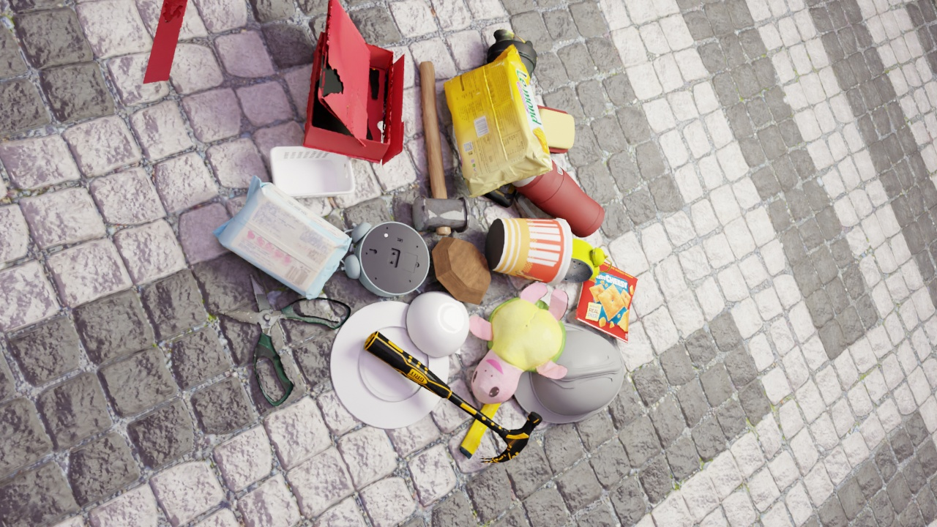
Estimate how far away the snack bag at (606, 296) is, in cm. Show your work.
Opposite edges: (616, 267), (600, 331)
Physical span ≈ 12.9 cm
Span in the image = √((616 - 600)² + (331 - 267)²) = 66 px
Focal length ≈ 670 px
Depth = focal length × physical span / span in the image = 670 × 12.9 / 66 = 131.0 cm
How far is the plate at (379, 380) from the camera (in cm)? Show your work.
Opposite edges: (389, 300), (389, 428)
Physical span ≈ 21.0 cm
Span in the image = 428 - 300 = 128 px
Depth = focal length × physical span / span in the image = 670 × 21.0 / 128 = 109.9 cm
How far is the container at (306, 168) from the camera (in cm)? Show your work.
Opposite edges: (270, 170), (353, 170)
Physical span ≈ 13.2 cm
Span in the image = 353 - 270 = 83 px
Depth = focal length × physical span / span in the image = 670 × 13.2 / 83 = 106.6 cm
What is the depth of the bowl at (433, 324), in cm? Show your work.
Opposite edges: (437, 291), (437, 357)
Physical span ≈ 11.1 cm
Span in the image = 357 - 291 = 66 px
Depth = focal length × physical span / span in the image = 670 × 11.1 / 66 = 112.7 cm
